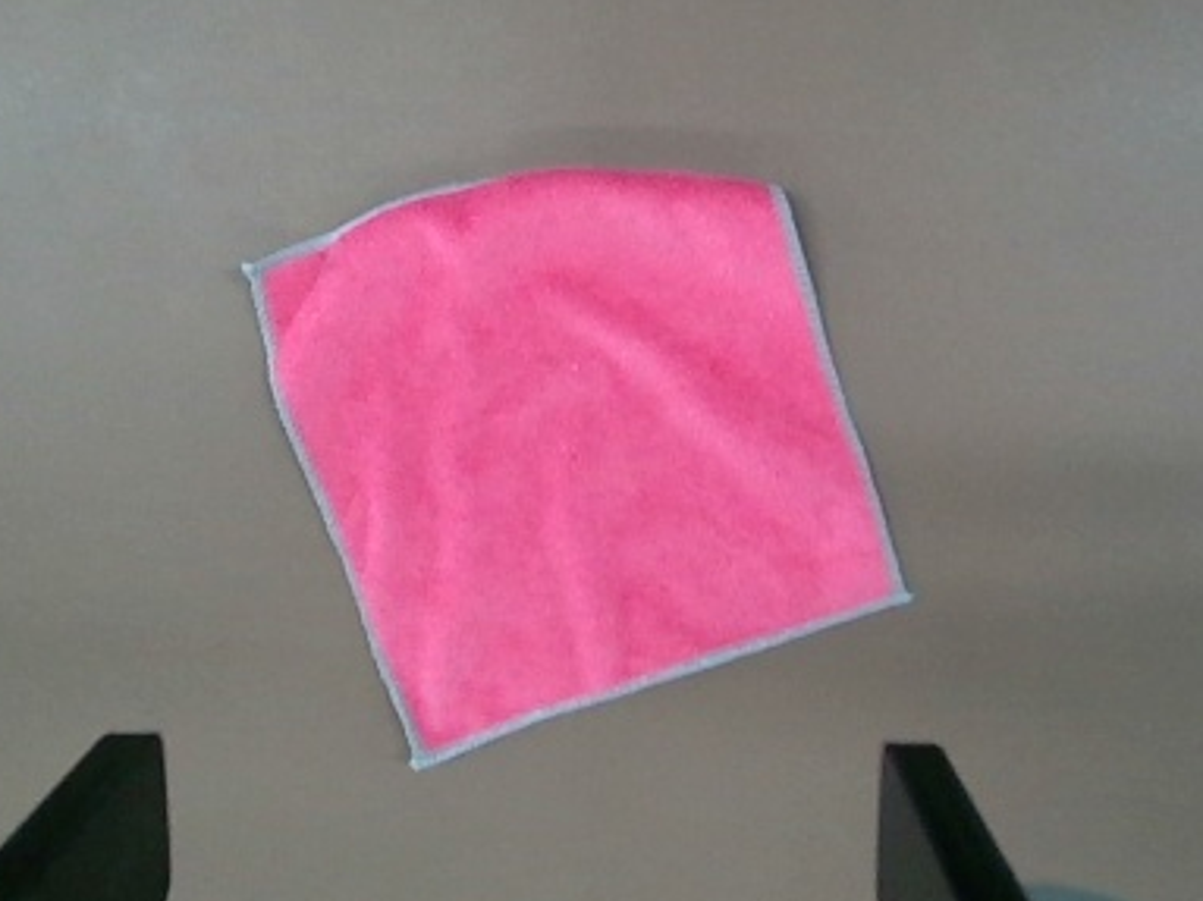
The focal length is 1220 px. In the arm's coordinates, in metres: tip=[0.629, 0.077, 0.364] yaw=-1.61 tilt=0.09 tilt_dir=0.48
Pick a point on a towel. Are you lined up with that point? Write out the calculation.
Towel: pixel (560, 400)
Spot straight below the gripper: (618, 429)
Error right in the picture ≈ -0.025 m
Error up in the picture ≈ 0.013 m
Picture right, in the arm's axes = (cos(yaw), sin(yaw)) = (cos(-1.61), sin(-1.61)) = (-0.039, -0.999)
Picture up, in the arm's axes = (-sin(yaw), cos(yaw)) = (0.999, -0.039)
Move = error right · picture right + error up · picture up = -0.025 · (-0.039, -0.999) + 0.013 · (0.999, -0.039) = (0.014, 0.024) m
Goal = tip + move = (0.629, 0.077) + (0.014, 0.024) = (0.643, 0.101) m
Distance to move = √(0.014² + 0.024²) = 0.028 m
Lined up (within 0.02 m)? 0.028 ≥ 0.02, so no
